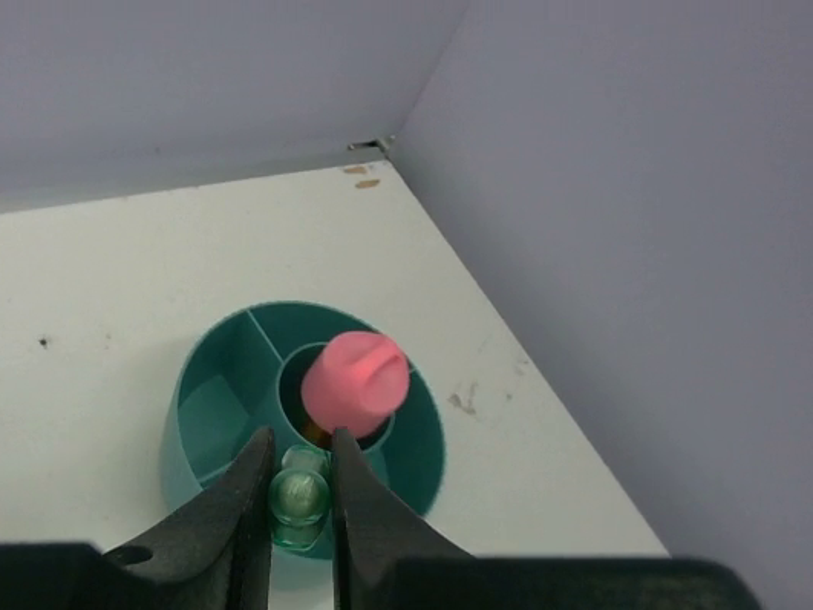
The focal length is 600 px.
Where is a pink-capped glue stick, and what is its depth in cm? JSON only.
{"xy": [355, 383], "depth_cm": 25.2}
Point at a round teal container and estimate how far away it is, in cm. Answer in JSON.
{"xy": [239, 382], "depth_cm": 35.0}
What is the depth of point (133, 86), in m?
0.424
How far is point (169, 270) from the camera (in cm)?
43.9
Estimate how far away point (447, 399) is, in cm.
47.3
